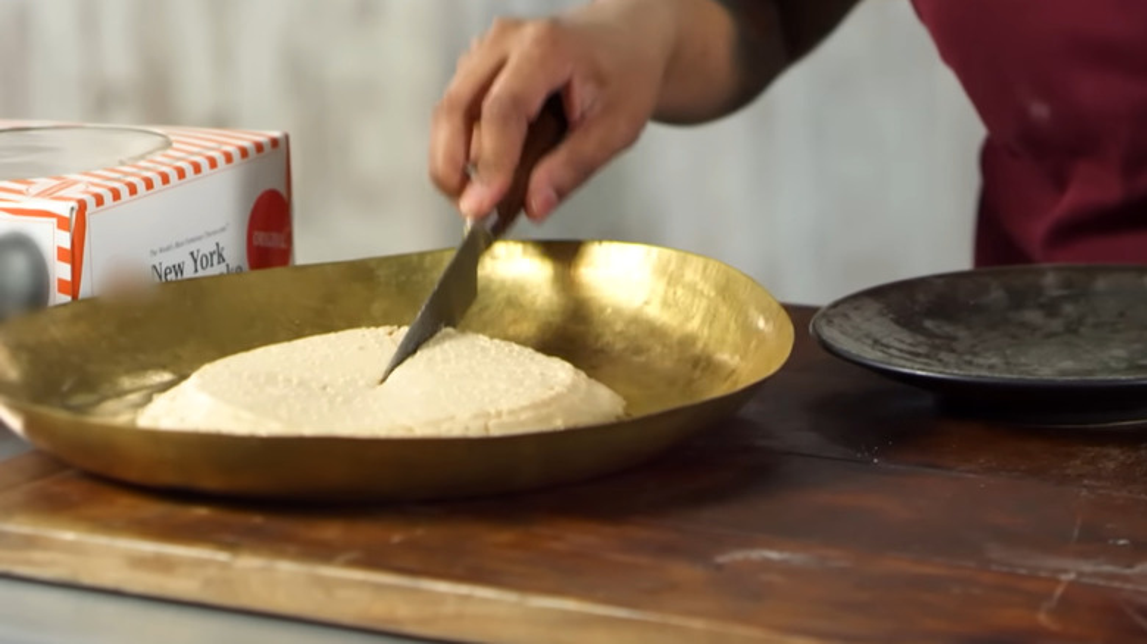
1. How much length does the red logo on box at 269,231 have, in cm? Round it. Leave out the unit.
4
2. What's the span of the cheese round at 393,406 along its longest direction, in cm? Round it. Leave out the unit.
19
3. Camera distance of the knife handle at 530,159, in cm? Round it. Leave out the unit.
110
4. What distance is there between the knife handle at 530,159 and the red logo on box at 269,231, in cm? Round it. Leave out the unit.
16
